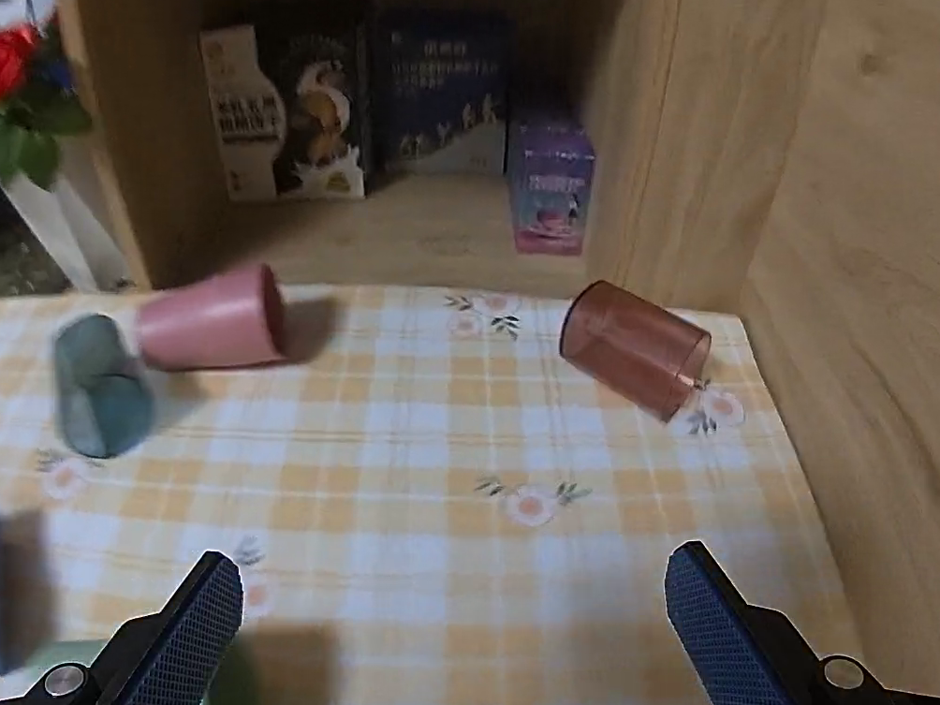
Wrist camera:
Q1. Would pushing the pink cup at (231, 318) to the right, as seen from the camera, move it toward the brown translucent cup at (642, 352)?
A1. yes

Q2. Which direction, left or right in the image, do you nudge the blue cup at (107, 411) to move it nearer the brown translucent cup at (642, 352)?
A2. right

